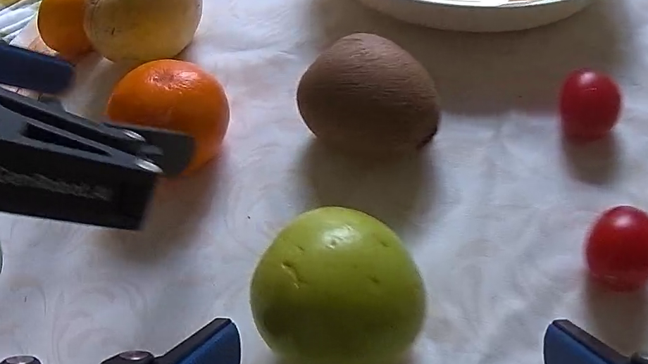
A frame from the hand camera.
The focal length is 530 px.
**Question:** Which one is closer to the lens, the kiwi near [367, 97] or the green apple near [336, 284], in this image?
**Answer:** green apple

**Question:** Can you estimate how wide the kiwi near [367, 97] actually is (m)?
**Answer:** 0.058

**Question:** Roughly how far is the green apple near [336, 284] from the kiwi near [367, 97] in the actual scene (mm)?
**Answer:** 85

